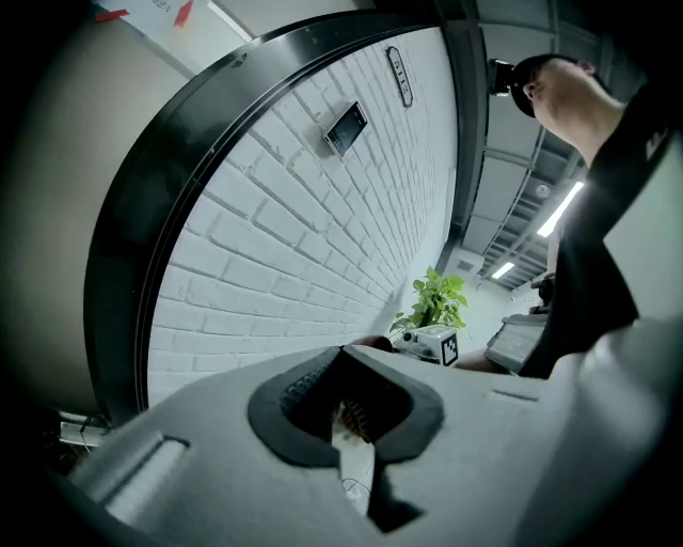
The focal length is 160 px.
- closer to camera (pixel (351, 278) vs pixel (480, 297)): pixel (351, 278)
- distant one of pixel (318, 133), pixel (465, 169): pixel (465, 169)
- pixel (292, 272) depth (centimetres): 40.5
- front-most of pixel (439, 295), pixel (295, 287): pixel (295, 287)
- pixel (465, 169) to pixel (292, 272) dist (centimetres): 314.8
